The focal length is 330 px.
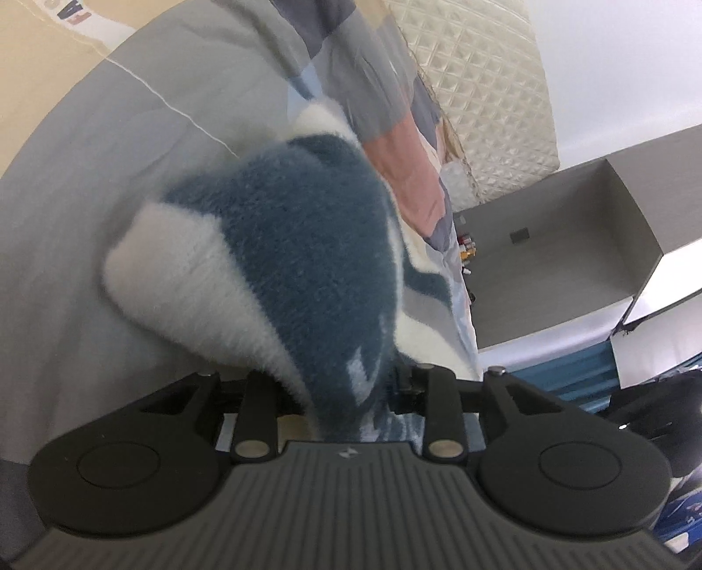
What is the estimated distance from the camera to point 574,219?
4.119 feet

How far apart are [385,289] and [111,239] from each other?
104 millimetres

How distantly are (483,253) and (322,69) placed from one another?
126.3cm

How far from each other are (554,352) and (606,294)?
620 millimetres

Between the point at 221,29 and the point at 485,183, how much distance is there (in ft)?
3.220

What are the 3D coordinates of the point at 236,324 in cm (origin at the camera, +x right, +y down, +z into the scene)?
(-3.5, 1.5, 9.4)

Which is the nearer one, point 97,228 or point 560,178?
point 97,228

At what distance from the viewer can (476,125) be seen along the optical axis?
817 millimetres

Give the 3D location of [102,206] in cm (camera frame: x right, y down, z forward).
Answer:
(-9.7, -2.7, 9.9)

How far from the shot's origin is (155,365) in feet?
0.346

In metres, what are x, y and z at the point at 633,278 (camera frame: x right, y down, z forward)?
(1.199, 0.009, 1.023)

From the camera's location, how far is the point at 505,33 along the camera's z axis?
58.6 centimetres

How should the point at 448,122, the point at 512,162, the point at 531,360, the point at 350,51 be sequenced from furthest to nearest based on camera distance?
the point at 531,360
the point at 512,162
the point at 448,122
the point at 350,51

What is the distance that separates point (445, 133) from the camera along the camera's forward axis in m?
0.822

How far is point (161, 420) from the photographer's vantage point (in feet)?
0.205

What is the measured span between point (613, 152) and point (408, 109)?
3.624ft

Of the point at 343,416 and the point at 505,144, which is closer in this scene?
the point at 343,416

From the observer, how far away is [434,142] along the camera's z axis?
712 millimetres

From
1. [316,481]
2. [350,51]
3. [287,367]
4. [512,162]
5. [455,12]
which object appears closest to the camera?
[316,481]

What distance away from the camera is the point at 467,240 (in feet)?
4.207

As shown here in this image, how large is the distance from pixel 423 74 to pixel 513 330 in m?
1.069

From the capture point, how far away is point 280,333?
94mm
